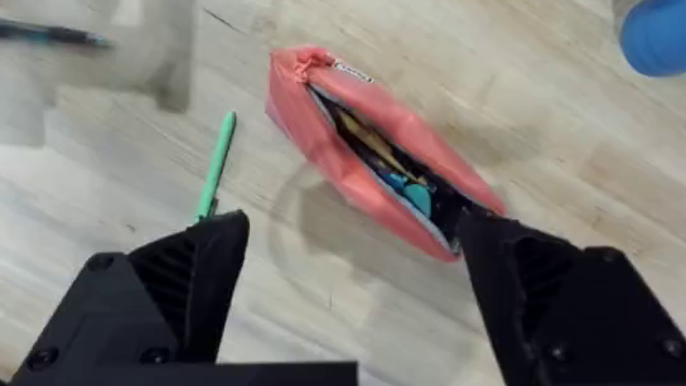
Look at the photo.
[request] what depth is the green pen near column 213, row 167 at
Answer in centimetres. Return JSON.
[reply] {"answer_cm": 43}
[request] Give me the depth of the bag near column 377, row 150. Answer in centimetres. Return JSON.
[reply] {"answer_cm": 40}
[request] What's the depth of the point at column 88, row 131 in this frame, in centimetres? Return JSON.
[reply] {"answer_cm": 43}
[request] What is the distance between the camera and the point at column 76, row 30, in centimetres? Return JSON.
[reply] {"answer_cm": 42}
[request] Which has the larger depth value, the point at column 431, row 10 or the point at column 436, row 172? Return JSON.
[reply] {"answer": "point at column 431, row 10"}
